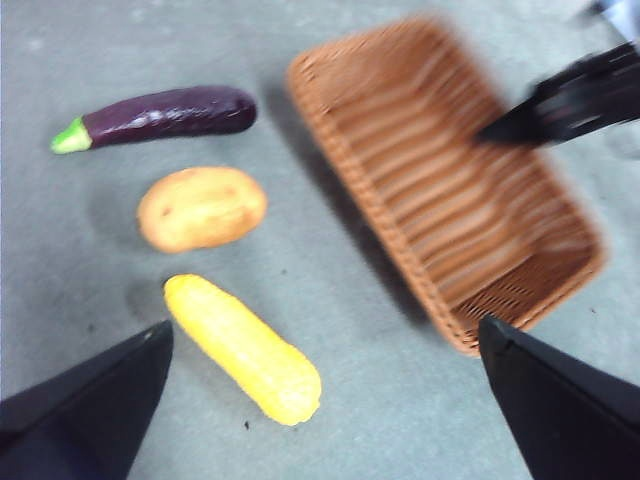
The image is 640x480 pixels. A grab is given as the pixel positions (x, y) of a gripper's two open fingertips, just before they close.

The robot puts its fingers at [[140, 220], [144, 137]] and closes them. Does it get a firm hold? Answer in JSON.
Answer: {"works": false, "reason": "finger_hits_object"}

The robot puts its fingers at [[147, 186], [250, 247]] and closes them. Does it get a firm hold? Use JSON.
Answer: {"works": true}

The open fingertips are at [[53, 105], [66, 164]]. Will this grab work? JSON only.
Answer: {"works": false, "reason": "slips"}

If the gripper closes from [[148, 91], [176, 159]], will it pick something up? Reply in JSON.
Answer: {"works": true}

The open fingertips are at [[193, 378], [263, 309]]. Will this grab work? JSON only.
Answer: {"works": true}

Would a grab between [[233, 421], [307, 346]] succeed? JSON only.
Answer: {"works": true}

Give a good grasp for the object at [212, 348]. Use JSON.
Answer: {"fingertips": [[204, 379], [266, 320]]}

